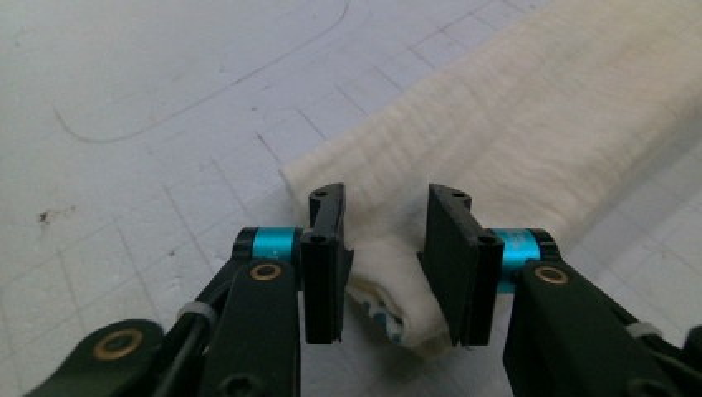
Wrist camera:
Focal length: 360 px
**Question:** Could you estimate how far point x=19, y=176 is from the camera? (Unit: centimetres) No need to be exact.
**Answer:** 14cm

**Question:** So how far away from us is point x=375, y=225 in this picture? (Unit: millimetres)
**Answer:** 101mm

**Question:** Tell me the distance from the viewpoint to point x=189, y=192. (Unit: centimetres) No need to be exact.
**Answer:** 13cm

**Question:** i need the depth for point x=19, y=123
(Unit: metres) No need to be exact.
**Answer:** 0.15m

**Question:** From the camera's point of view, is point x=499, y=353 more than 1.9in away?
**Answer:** yep

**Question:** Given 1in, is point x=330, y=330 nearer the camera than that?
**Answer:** nope

